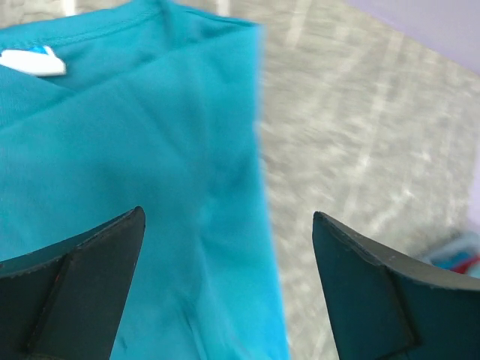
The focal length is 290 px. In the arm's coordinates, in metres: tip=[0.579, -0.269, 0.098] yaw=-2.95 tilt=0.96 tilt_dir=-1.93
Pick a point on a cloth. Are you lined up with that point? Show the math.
Cloth: pixel (135, 135)
Going straight down, the gripper lands at: (172, 198)
Error right in the picture ≈ -0.026 m
Error up in the picture ≈ 0.042 m
Picture right, in the arm's axes = (cos(yaw), sin(yaw)) = (cos(-2.95), sin(-2.95)) = (-0.982, -0.190)
Picture up, in the arm's axes = (-sin(yaw), cos(yaw)) = (0.190, -0.982)
Move = error right * picture right + error up * picture up = -0.026 * (-0.982, -0.190) + 0.042 * (0.190, -0.982) = (0.034, -0.036) m
Goal = tip + move = (0.579, -0.269) + (0.034, -0.036) = (0.613, -0.305) m
Length of the move = sqrt(0.034^2 + (-0.036)^2) = 0.050 m
Lined up (within 0.02 m)? 0.050 >= 0.02, so no
